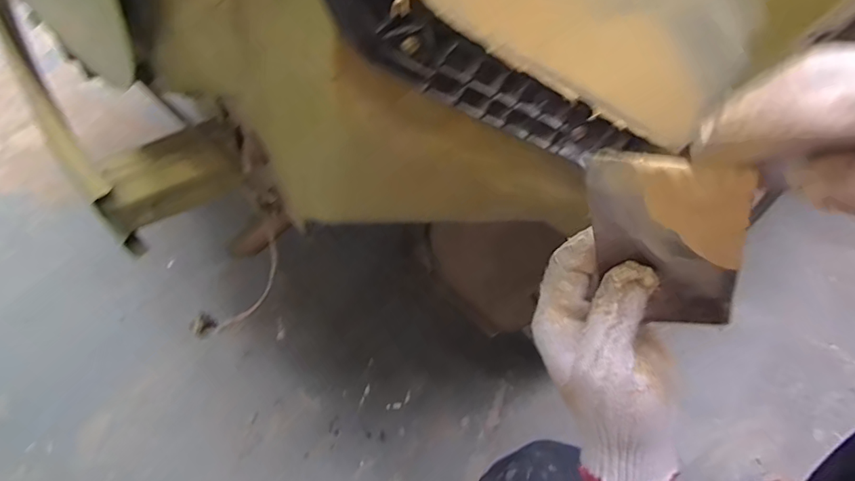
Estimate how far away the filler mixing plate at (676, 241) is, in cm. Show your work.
Edge pixels: (671, 156), (671, 322)
True size ~ 9.2 cm
Size in the image = 322 - 156 = 166 px
Focal length ~ 510 px
Depth = focal length * true size / size in the image = 510 * 9.2 / 166 = 28.3 cm
